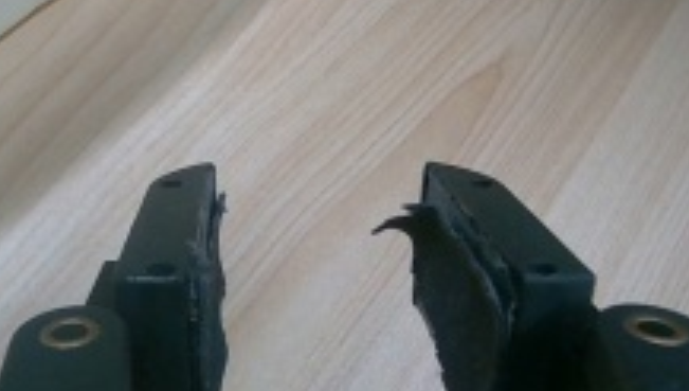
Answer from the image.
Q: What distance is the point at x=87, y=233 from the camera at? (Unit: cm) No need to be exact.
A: 17 cm
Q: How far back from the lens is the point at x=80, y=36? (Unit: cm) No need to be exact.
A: 20 cm
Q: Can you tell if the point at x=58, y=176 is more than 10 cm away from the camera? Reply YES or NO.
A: YES
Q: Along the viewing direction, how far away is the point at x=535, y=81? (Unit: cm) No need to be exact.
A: 24 cm
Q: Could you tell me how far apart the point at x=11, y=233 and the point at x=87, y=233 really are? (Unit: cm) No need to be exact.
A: 2 cm
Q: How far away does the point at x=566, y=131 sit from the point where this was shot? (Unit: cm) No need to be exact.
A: 23 cm
